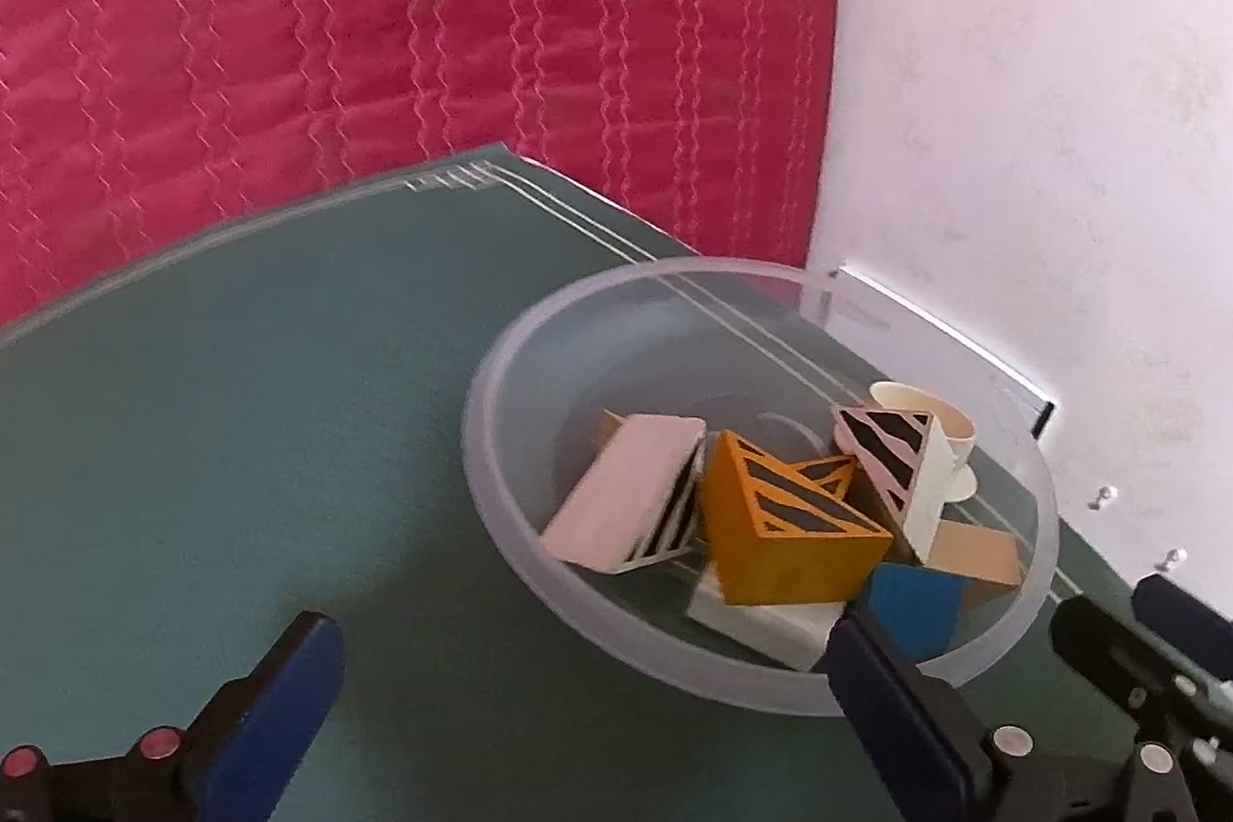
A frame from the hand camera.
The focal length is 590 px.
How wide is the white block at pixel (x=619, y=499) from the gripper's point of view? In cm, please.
3.8 centimetres
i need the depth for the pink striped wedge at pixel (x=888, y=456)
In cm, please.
18.0 centimetres
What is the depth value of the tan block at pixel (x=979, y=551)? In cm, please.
17.4 centimetres
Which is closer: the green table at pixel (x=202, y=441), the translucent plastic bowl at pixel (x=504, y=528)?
the translucent plastic bowl
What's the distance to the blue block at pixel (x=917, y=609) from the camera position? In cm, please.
14.8 centimetres
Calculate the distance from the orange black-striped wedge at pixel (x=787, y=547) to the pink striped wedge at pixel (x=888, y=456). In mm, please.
60 millimetres
